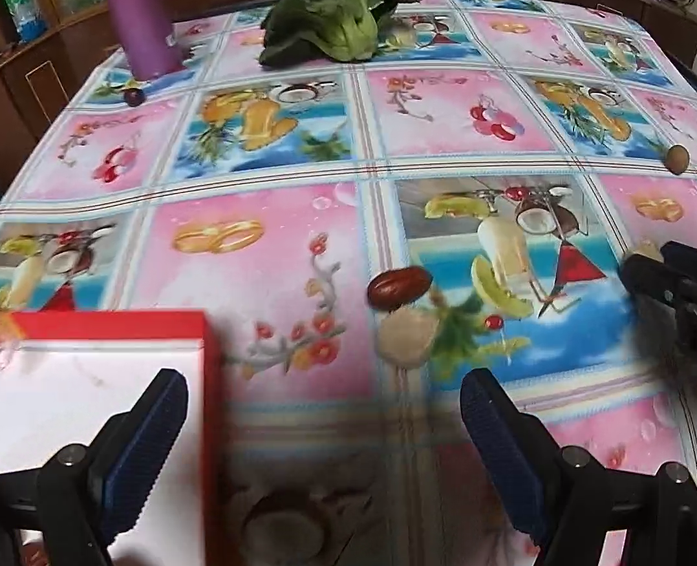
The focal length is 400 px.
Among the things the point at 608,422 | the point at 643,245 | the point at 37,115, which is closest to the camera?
the point at 608,422

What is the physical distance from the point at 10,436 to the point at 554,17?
0.661 meters

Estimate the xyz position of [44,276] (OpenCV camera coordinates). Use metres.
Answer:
(-0.192, -0.003, 0.198)

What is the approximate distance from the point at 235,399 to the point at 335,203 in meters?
0.118

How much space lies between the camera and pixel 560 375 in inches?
6.13

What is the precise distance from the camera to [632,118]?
0.275 meters

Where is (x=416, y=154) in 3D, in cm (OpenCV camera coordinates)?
(4.4, -8.1, 24.0)

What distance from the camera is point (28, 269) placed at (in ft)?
0.653

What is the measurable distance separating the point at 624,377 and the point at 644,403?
0.057ft

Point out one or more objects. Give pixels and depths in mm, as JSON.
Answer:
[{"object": "table", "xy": [553, 115], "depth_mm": 268}, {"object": "red-rimmed tray", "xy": [48, 324], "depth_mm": 148}]

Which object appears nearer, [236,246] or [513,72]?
[236,246]

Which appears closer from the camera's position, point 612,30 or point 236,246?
point 236,246

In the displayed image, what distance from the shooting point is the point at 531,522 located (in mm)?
64

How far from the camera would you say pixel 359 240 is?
203 millimetres

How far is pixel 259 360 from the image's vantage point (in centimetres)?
16.8

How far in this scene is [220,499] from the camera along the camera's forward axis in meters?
0.131

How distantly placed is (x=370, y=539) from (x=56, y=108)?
149.0cm

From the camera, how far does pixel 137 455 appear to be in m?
0.075
